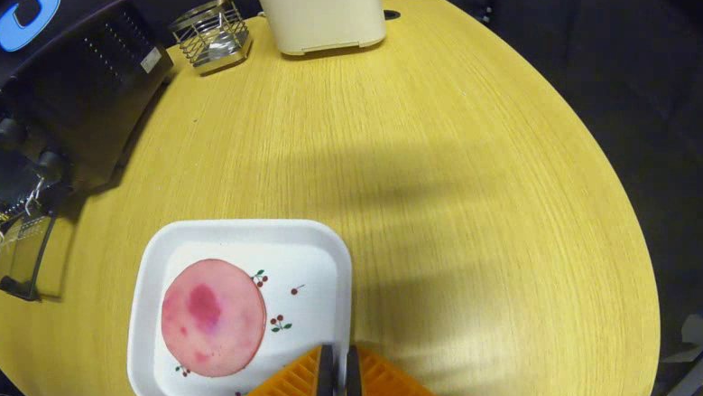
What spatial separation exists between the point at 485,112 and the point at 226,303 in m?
0.255

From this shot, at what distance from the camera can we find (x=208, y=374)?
0.463ft

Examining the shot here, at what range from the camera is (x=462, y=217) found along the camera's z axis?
0.590ft

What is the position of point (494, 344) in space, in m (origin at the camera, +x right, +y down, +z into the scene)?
(0.085, 0.095, 0.138)

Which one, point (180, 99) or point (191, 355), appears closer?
point (191, 355)

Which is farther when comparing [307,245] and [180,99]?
[180,99]

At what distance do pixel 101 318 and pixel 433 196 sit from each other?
0.309m

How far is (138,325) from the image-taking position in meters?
0.150

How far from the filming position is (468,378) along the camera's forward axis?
0.130 meters

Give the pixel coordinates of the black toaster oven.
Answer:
(74, 106)

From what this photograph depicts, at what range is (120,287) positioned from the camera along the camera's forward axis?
0.190 m

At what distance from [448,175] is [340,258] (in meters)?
0.098

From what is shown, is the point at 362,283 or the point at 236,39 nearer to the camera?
the point at 362,283

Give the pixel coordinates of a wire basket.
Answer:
(212,37)

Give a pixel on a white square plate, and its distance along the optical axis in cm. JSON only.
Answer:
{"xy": [318, 240], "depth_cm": 17.9}

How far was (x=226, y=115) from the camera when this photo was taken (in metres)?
0.266

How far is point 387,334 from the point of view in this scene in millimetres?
151

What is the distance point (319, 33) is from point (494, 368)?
364 mm

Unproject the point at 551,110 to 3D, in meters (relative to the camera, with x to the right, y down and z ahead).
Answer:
(0.184, -0.099, 0.217)

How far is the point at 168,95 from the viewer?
12.70 inches
